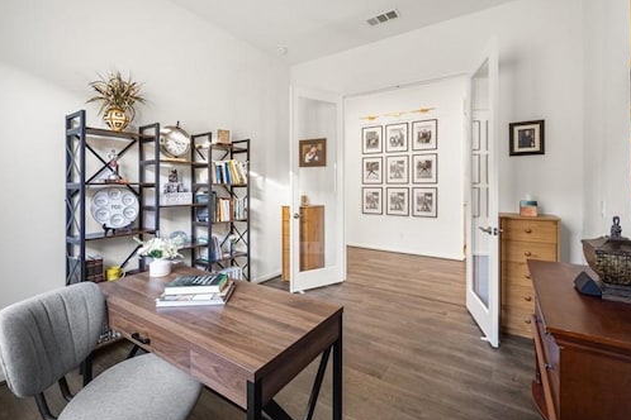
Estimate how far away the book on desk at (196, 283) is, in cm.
142.7
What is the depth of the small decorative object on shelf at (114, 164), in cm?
235.0
